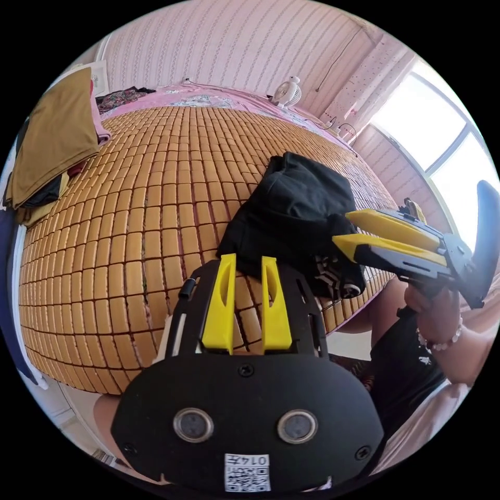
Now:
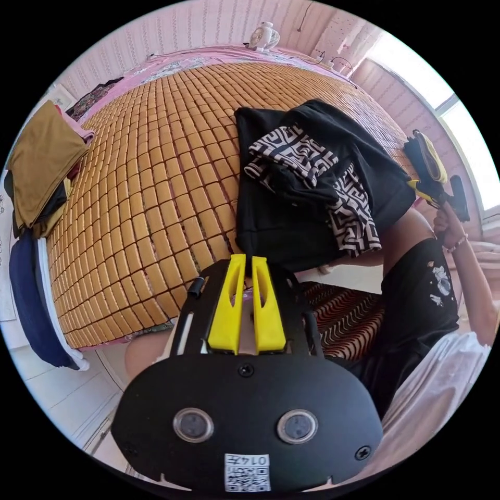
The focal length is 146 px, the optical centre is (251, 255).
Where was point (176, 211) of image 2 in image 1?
[182, 272]
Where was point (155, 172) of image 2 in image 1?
[165, 214]
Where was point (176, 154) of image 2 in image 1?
[192, 201]
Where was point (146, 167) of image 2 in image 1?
[154, 203]
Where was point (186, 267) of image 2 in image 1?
hidden
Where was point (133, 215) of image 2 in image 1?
[127, 260]
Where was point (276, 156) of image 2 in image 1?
moved
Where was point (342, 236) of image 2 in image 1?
moved
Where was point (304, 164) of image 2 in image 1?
moved
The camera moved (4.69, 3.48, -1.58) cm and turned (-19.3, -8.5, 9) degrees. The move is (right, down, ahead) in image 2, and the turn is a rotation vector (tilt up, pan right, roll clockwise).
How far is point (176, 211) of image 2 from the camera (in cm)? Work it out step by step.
Match in image 1: (182, 272)
Lens distortion: too large to triangulate
Depth by eye ≈ 17.6 cm
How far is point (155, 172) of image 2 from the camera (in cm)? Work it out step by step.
Match in image 1: (165, 214)
Lens distortion: too large to triangulate
Depth by eye ≈ 17.6 cm
